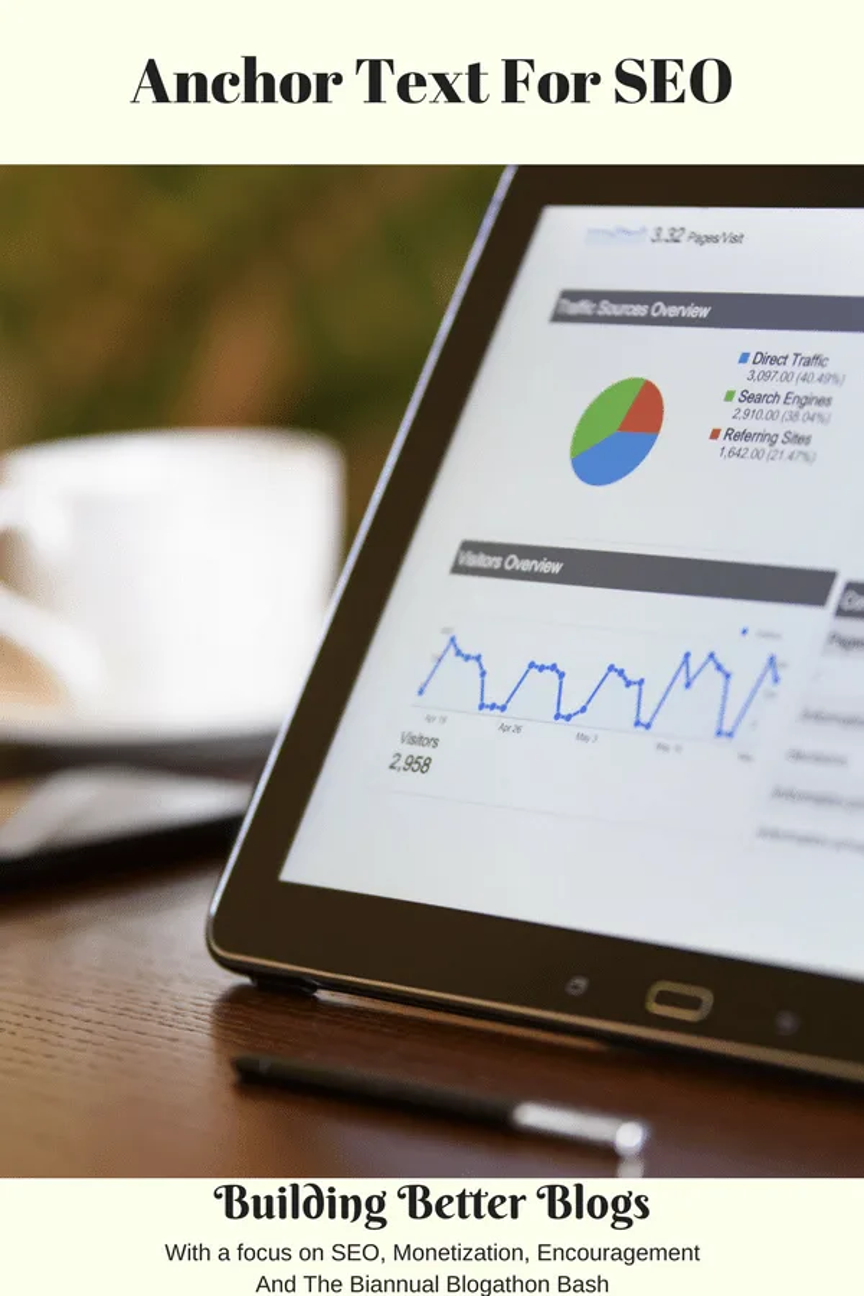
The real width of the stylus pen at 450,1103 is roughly 7 mm.
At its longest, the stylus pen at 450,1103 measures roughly 105 mm.
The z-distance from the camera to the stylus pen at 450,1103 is 586 mm.
